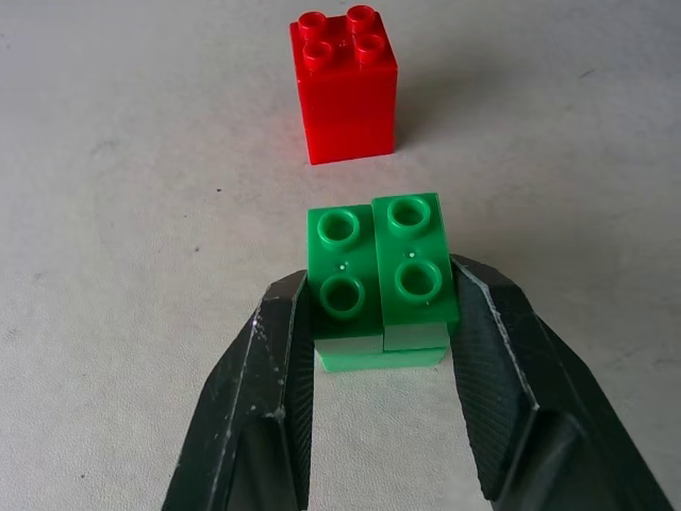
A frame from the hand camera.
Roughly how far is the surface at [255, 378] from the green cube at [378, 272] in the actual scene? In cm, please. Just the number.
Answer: 4.0
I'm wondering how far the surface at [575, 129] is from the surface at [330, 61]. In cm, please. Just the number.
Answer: 9.5
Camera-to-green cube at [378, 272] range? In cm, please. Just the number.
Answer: 9.5
